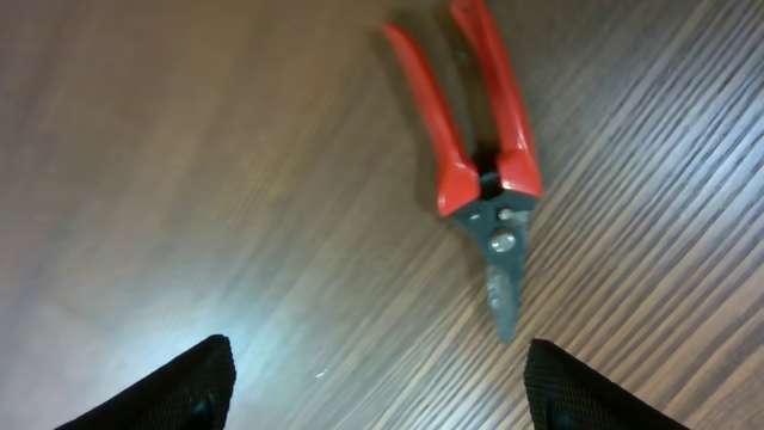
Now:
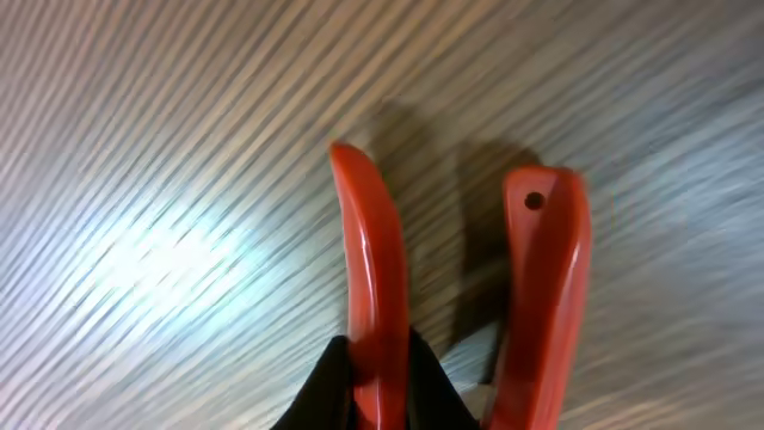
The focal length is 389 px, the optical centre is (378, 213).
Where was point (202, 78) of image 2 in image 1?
[287, 74]
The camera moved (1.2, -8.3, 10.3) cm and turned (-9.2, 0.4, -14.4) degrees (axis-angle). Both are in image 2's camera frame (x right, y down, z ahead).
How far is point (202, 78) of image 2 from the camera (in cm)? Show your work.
In image 1: (287, 74)
Lens distortion: small
Without the rotation = (287, 74) rotated by (9.2, -0.4, 14.4) degrees = (326, -22)
Disparity in x = 326 - 202 = 124 px
Pixels from centre = 326 - 378 = -52 px
Depth = (focal length * move right - pixels from centre * move ahead) / disparity = (389 * 1.2 - (-52) * 10.3) / 124 = (466.8 - (-535.6)) / 124 = 1002.4 / 124 = 8.1 cm
